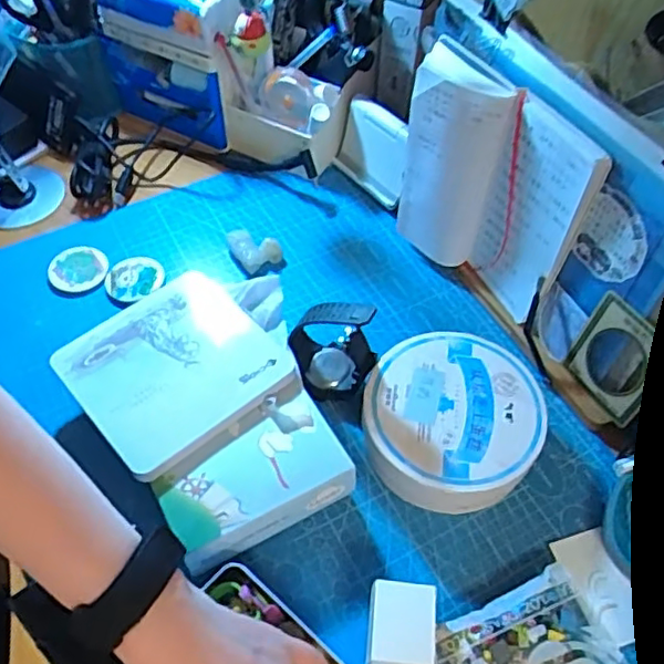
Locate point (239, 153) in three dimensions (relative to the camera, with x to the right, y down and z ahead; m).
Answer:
(-0.110, -0.212, 0.794)

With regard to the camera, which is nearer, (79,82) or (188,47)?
(188,47)

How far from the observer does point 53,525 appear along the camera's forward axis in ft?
1.048

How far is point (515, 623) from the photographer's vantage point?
0.459 meters

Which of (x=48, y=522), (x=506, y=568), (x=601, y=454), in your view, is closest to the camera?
(x=48, y=522)

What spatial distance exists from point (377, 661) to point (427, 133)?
1.395 ft

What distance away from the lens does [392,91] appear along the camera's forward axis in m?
0.815

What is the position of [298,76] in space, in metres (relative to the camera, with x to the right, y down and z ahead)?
(-0.037, -0.276, 0.725)

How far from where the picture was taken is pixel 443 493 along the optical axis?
0.500 meters

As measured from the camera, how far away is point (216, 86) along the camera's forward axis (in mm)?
753

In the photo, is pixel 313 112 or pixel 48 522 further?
pixel 313 112

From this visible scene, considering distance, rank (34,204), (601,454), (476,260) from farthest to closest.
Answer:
(34,204)
(476,260)
(601,454)

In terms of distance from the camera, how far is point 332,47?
0.755 meters

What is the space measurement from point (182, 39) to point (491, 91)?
35.6 centimetres

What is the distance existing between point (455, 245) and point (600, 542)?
0.302 m

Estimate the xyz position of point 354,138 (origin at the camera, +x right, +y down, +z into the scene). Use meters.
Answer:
(0.026, -0.221, 0.767)

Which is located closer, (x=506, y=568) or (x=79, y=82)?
(x=506, y=568)

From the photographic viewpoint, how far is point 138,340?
561mm

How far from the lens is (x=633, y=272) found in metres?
0.505

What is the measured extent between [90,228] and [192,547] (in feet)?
1.330

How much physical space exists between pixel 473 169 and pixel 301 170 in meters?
0.241

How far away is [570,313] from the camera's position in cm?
58.2

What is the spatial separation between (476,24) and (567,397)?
334 millimetres
